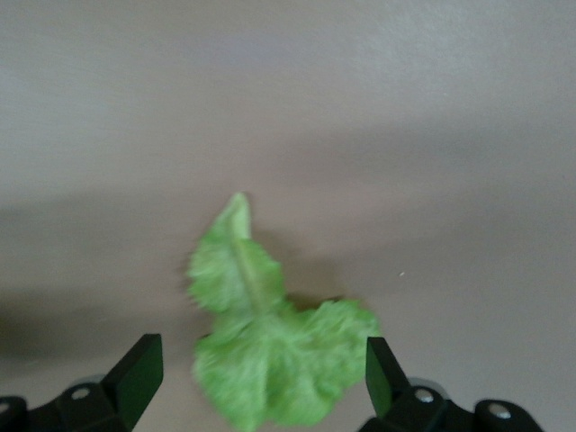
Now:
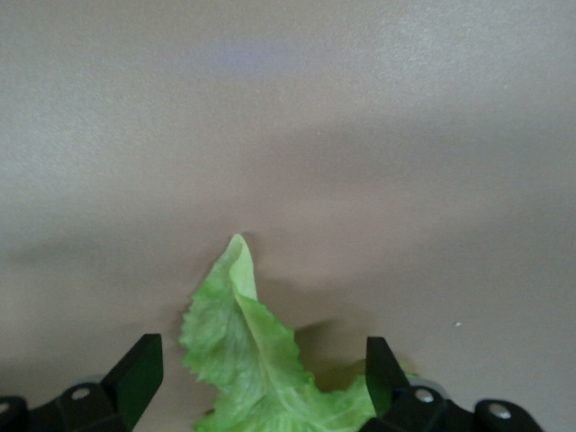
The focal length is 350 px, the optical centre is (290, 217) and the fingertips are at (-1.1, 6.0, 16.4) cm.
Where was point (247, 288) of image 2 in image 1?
[243, 234]
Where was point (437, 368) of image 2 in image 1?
[384, 308]
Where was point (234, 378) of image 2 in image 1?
[229, 306]
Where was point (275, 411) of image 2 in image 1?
[258, 335]
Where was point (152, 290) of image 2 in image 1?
[167, 234]
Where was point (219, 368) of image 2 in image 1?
[217, 297]
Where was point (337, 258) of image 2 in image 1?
[313, 217]
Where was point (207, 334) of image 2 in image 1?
[209, 270]
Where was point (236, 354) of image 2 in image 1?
[232, 286]
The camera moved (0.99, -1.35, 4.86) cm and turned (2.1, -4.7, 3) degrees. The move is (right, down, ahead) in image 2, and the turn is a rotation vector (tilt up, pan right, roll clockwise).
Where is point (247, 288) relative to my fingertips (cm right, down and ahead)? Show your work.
Same point in image 1: (243, 234)
Lens distortion: small
Without the rotation = (243, 234) rotated by (-2.1, 4.7, -3) degrees = (273, 248)
Parallax in y = 248 - 288 = -40 px
Pixels from centre = 248 - 217 = 31 px
Depth = (focal length * move down - pixels from centre * move ahead) / parallax = (350 * (-1.35) - 31 * 4.86) / (-40) = (-472.5 - 150.66) / (-40) = -623.16 / (-40) = 15.6 cm
Right of the camera = (x - centre x) * depth / focal length = (247 - 290) * 15.6 / 350 = -1.9 cm
Down from the camera = (y - centre y) * depth / focal length = (288 - 217) * 15.6 / 350 = 3.2 cm
From the fingertips = (right, down, depth) - fingertips = (-1.9, 3.2, 15.6) - (-1.1, 6.0, 16.4) = (-0.8, -2.8, -0.8) cm
Between the fingers? no
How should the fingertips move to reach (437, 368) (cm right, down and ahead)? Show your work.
Same point in image 1: (384, 308)
Lens distortion: small
Without the rotation = (384, 308) rotated by (-2.1, 4.7, -3) degrees = (422, 318)
Parallax in y = 318 - 368 = -50 px
Pixels from centre = 318 - 217 = 101 px
Depth = (focal length * move down - pixels from centre * move ahead) / parallax = (350 * (-1.35) - 101 * 4.86) / (-50) = (-472.5 - 490.86) / (-50) = -963.36 / (-50) = 19.3 cm
Right of the camera = (x - centre x) * depth / focal length = (437 - 290) * 19.3 / 350 = 8.1 cm
Down from the camera = (y - centre y) * depth / focal length = (368 - 217) * 19.3 / 350 = 8.3 cm
From the fingertips = (right, down, depth) - fingertips = (8.1, 8.3, 19.3) - (-1.1, 6.0, 16.4) = (9.2, 2.3, 2.9) cm
Between the fingers? no
